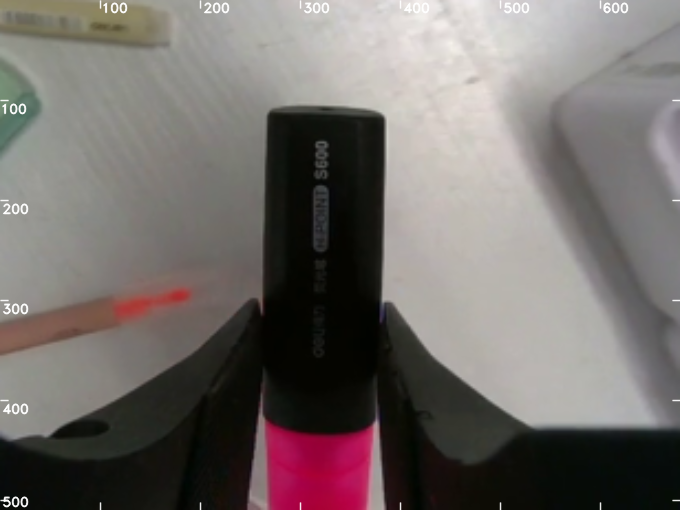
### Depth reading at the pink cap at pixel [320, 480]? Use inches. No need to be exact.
6 in.

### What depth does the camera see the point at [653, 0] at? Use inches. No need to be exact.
8 in.

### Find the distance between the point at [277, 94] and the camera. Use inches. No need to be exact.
8 in.

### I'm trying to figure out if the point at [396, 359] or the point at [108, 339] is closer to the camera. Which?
The point at [396, 359].

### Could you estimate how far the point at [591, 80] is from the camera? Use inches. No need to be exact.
8 in.

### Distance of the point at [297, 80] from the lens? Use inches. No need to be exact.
8 in.

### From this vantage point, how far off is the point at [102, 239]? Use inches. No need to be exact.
9 in.

